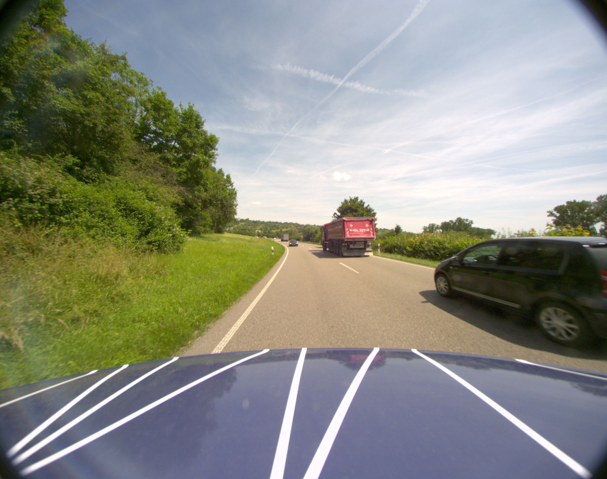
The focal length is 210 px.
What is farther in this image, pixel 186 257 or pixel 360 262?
pixel 360 262

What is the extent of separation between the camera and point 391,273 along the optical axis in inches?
373

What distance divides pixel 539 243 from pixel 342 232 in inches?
415

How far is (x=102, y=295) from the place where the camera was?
4.91 meters

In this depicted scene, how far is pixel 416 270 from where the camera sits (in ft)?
33.5

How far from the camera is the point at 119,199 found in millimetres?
8330

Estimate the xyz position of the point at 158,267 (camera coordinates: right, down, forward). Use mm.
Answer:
(-4914, 972, 7313)

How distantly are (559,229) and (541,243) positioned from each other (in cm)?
68

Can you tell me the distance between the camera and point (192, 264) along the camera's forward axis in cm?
1013

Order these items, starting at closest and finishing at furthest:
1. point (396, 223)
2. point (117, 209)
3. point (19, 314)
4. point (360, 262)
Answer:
point (19, 314) → point (117, 209) → point (360, 262) → point (396, 223)

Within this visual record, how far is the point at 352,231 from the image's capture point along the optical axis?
47.6 feet

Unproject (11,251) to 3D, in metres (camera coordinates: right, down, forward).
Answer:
(-6.30, 0.25, 4.67)

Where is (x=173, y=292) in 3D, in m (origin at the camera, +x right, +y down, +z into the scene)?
(-3.96, 1.61, 6.55)

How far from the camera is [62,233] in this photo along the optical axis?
18.8ft

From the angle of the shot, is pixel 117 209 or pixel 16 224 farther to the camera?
pixel 117 209

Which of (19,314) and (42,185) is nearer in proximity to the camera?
(19,314)

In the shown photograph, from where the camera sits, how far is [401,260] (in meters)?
14.2

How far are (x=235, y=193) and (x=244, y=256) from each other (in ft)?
144

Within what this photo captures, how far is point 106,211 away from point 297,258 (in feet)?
41.2

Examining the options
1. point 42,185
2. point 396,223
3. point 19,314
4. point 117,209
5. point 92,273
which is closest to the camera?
point 19,314

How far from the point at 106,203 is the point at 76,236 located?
1787 millimetres

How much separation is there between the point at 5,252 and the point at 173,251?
20.3 ft

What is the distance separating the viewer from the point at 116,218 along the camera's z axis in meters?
7.39
